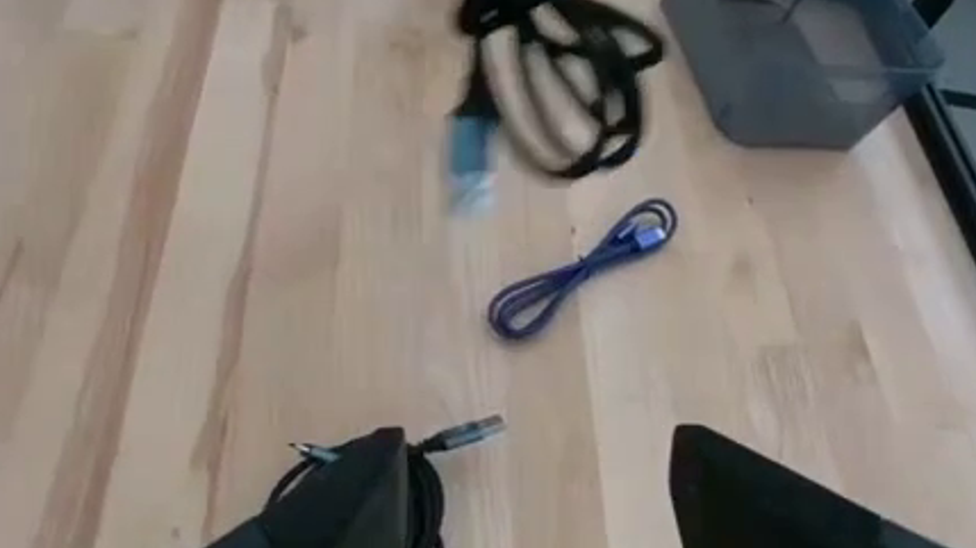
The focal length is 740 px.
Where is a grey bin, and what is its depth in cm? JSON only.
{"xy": [772, 62], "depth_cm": 47.0}
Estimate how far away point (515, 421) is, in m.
0.378
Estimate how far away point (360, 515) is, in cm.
7.7
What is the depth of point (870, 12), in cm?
54.1
